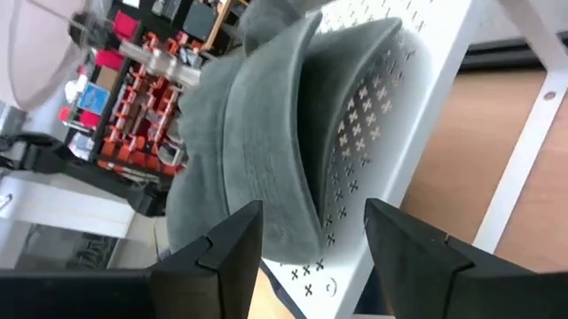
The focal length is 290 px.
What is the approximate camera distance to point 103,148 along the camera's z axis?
7.146ft

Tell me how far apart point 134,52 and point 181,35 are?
191.6 centimetres

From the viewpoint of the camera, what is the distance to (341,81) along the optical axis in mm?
143

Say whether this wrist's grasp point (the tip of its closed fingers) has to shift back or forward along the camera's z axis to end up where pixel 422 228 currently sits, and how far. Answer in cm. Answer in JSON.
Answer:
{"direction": "back", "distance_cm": 3.1}

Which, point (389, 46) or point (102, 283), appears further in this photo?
point (389, 46)

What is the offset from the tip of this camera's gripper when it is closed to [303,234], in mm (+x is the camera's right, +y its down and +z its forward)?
(-1, 19, 39)

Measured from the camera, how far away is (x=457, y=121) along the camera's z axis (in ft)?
0.897

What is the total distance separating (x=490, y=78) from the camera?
0.261 meters

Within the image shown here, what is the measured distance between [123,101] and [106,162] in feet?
1.824

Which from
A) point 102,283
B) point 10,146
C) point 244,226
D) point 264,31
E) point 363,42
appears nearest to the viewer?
point 102,283

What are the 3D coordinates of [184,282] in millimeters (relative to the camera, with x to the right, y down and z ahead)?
(-15, 18, 43)

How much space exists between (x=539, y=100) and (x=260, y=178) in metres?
0.231

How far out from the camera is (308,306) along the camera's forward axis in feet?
0.510

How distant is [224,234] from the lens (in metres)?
0.075

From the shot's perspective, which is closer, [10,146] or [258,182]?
[258,182]

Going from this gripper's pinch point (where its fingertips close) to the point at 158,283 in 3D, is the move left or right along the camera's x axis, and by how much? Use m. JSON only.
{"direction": "left", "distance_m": 0.026}

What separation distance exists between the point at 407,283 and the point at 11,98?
0.443 metres

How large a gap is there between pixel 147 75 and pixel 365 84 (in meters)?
2.172

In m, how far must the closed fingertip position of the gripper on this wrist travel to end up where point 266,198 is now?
0.050

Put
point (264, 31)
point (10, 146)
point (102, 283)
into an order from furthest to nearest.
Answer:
point (10, 146), point (264, 31), point (102, 283)

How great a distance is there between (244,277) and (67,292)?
0.047 m

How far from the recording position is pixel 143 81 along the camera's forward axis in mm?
2011

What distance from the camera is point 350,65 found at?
5.70 inches

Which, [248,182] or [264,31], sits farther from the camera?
[264,31]

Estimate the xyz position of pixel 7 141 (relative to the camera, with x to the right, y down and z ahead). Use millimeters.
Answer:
(-581, -42, 596)

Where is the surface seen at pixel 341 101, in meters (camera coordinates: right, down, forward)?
(0.027, -0.029, 0.138)

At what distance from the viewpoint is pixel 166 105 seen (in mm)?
2122
